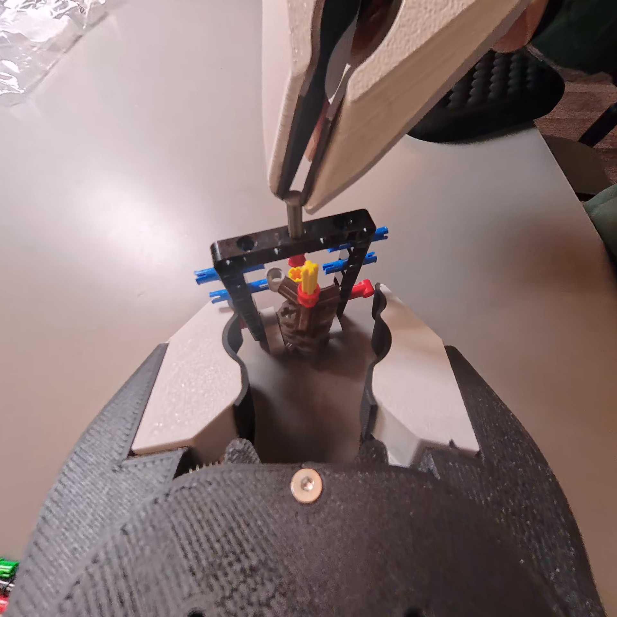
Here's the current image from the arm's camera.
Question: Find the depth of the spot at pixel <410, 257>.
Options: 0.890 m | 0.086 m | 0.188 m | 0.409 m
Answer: 0.188 m

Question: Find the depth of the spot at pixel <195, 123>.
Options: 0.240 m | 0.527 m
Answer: 0.240 m

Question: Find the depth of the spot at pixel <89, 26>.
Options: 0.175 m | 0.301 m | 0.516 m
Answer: 0.301 m

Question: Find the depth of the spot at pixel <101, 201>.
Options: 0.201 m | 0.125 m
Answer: 0.201 m

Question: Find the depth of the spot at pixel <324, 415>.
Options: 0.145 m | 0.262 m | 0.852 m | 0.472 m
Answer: 0.145 m

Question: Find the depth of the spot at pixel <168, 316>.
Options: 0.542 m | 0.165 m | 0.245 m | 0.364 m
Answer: 0.165 m

